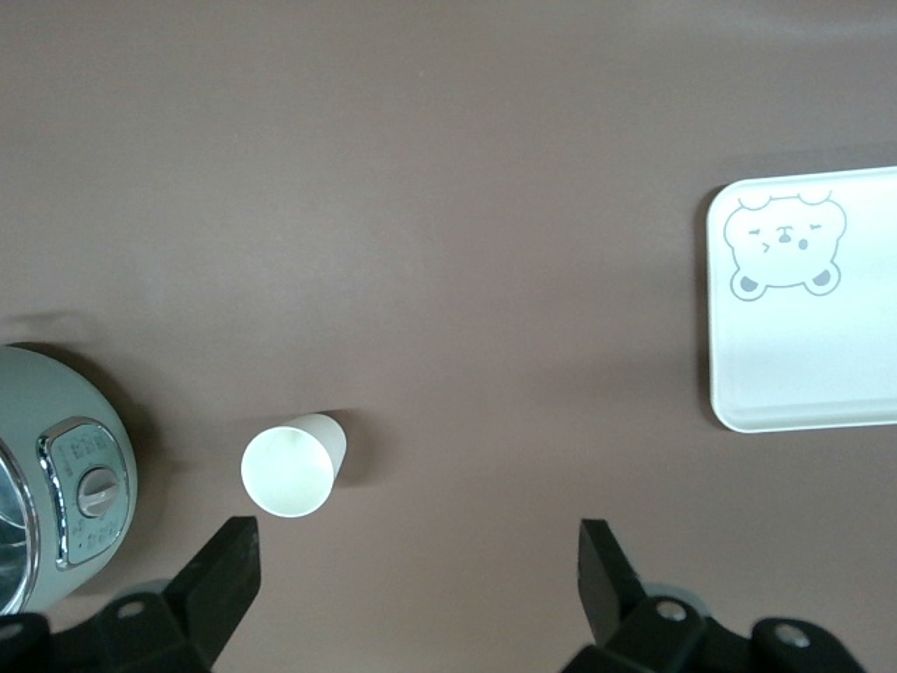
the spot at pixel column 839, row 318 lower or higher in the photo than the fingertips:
Higher.
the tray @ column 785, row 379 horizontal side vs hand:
Right.
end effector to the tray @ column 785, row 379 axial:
32.0 cm.
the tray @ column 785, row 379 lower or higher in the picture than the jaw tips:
Higher.
